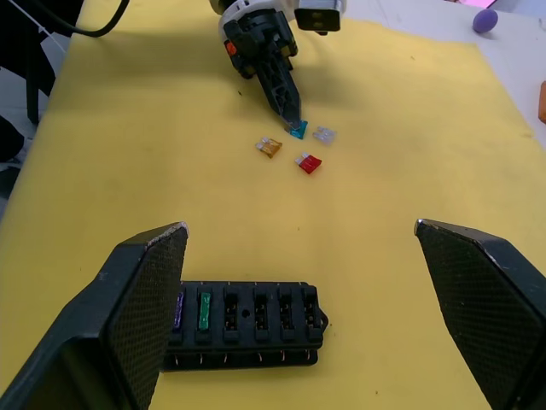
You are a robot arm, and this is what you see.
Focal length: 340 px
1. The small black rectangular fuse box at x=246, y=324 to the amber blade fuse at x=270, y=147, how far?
~5.9 inches
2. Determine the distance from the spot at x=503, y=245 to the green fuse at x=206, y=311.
~5.8 inches
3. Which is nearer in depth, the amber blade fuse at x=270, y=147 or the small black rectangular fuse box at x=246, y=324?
the small black rectangular fuse box
